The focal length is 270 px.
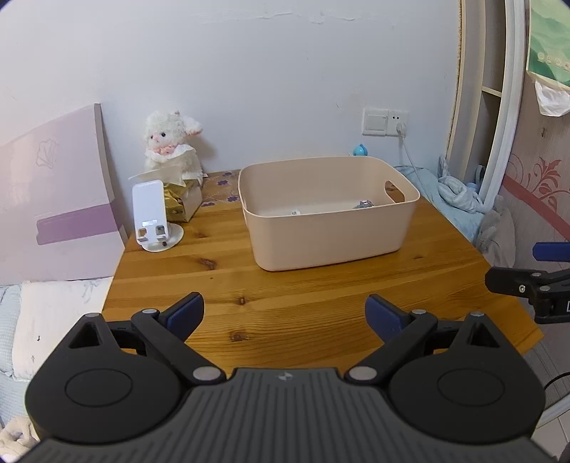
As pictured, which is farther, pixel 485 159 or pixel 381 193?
pixel 485 159

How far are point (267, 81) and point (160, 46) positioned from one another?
1.053 ft

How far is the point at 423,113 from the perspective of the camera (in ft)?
2.54

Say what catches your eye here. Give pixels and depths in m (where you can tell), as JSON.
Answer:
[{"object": "gold tissue box", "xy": [180, 201], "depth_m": 0.535}, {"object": "beige plastic bin", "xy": [331, 228], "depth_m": 0.383}, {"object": "wooden table", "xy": [285, 303], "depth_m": 0.390}, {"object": "white plush lamb", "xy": [171, 146], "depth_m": 0.597}, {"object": "white phone stand", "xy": [153, 217], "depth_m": 0.458}, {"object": "lilac headboard", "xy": [53, 199]}]

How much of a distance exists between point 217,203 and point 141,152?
1.057 ft

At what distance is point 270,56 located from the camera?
0.61 m

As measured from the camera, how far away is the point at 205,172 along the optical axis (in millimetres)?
774

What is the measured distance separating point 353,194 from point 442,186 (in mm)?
427

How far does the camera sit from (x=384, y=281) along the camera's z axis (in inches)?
16.37

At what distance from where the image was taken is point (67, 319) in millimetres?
598

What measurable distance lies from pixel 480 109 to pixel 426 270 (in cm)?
80.5

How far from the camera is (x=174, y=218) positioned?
1.832 ft

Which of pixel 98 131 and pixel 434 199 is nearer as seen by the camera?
pixel 98 131

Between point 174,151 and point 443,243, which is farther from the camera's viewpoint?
point 174,151

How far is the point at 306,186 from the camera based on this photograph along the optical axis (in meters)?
0.56

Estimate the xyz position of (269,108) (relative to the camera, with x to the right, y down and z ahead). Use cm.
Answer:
(-4.6, -35.4, 69.8)

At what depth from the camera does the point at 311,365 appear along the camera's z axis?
1.003 feet

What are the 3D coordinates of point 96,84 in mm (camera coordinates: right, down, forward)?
(-544, -424, 526)
